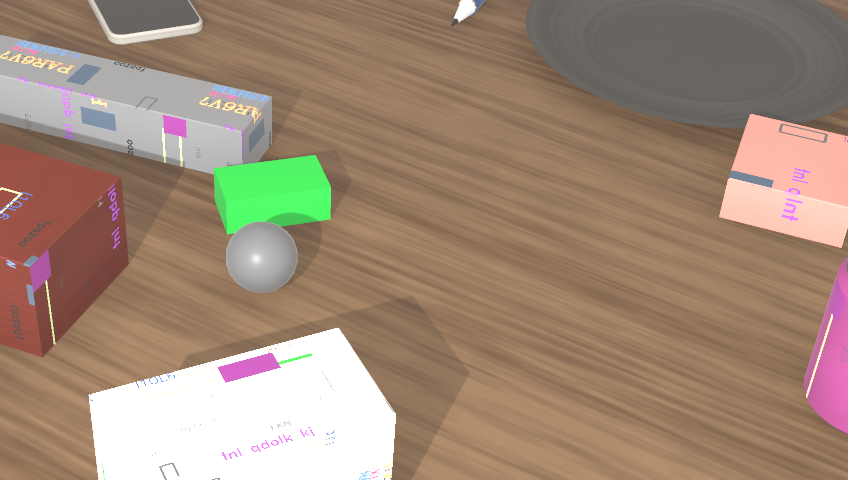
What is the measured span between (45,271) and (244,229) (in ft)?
0.37

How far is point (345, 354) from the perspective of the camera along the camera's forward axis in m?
0.62

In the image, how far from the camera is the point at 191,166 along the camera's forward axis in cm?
85.2

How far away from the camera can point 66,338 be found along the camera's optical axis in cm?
72.2

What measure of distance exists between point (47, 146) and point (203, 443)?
14.18 inches

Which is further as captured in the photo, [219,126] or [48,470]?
[219,126]

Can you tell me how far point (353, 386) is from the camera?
1.979 ft

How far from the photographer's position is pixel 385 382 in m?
0.71

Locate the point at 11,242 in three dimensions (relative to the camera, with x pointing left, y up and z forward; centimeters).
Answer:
(20.8, -0.1, 68.5)

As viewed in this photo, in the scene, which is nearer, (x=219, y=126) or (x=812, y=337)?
(x=812, y=337)

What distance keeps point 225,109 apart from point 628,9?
369 millimetres

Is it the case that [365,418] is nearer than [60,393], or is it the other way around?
[365,418]

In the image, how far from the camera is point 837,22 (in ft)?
3.40

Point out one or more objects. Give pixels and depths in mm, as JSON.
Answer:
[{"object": "box", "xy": [131, 107], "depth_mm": 840}, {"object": "block", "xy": [272, 193], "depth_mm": 798}]

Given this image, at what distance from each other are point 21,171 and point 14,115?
6.04 inches

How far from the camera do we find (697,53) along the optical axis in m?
1.01

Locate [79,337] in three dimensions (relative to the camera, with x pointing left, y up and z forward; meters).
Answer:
(0.183, -0.052, 0.723)

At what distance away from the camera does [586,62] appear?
3.200 ft
